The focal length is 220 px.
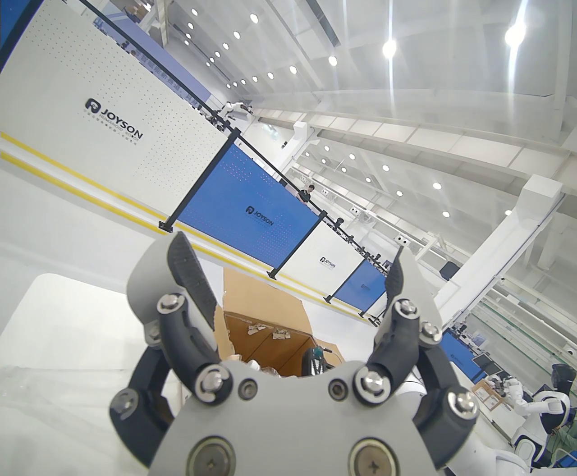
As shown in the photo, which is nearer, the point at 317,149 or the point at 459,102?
the point at 459,102

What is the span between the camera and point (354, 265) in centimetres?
380.4

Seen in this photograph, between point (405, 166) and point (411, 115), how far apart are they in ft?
6.245

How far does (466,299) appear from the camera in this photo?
18.377 feet

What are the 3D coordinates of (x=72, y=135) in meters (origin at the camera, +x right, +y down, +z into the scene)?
(-1.645, -0.759, 1.476)

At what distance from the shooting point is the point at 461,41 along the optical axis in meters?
5.354

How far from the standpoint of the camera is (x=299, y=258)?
3144 millimetres

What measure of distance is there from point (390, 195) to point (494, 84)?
532.0 centimetres

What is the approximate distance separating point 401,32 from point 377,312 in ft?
27.519

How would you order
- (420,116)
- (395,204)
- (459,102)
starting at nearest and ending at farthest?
(459,102)
(420,116)
(395,204)

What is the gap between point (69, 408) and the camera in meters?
0.273

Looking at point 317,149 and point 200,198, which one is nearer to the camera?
point 200,198

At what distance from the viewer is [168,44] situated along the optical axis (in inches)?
420.99

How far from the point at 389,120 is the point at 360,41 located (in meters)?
3.124

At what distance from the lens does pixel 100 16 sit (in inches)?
48.56

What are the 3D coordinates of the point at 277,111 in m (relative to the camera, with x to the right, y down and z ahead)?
(-0.999, -7.424, 12.425)

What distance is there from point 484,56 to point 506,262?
221.35 inches

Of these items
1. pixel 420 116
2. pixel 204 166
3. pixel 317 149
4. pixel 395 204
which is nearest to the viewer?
pixel 204 166

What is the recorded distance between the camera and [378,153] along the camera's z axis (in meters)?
9.508

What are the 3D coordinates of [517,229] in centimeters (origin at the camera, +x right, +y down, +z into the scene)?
(591.3, -22.9, 532.9)

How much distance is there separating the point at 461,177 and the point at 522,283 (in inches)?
157.80

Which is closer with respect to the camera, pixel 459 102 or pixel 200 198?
pixel 200 198

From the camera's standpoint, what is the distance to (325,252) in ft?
10.870
